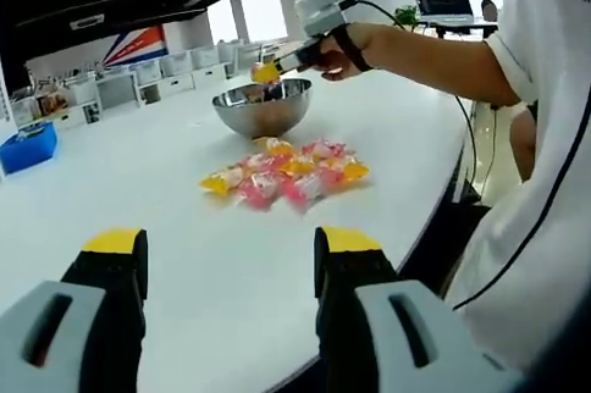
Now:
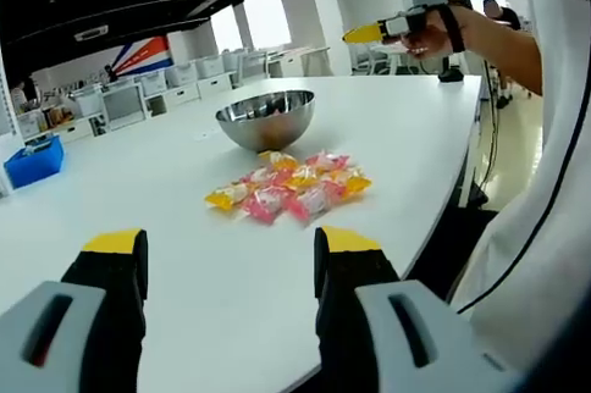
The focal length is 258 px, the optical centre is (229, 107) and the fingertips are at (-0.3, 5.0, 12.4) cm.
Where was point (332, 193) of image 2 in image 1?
[330, 179]
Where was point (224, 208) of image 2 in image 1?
[219, 192]
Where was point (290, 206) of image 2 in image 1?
[286, 192]
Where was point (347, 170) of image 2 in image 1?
[344, 157]
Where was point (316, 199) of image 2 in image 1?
[313, 185]
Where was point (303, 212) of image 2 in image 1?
[300, 198]
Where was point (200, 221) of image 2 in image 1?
[196, 206]
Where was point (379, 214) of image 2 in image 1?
[377, 201]
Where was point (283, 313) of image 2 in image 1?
[280, 298]
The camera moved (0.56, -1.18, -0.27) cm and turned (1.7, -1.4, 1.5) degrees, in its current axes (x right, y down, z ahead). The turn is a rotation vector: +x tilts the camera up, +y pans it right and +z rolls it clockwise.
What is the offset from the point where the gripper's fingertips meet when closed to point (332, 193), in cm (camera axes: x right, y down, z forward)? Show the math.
In image 1: (330, 179)
Lens distortion: too large to triangulate
Depth ~ 27.8 cm
Right of the camera ~ 12.3 cm
Down from the camera ~ 10.2 cm
From the fingertips = (right, down, depth) - fingertips = (12.3, 10.2, 27.8) - (-0.3, 5.0, 12.4) = (12.6, 5.2, 15.4) cm
Would closing now pinch that exact spot? no
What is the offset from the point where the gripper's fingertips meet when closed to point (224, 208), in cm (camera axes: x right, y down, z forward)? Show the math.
In image 1: (219, 192)
Lens distortion: small
Without the rotation = (219, 192) rotated by (-1.7, 1.4, -1.5) degrees = (228, 201)
Shift in y = 201 - 208 = -7 px, too small to triangulate
Depth ~ 31.9 cm
Right of the camera ~ -0.7 cm
Down from the camera ~ 13.1 cm
From the fingertips = (right, down, depth) - fingertips = (-0.7, 13.1, 31.9) - (-0.3, 5.0, 12.4) = (-0.4, 8.1, 19.5) cm
Would closing now pinch that exact spot? no
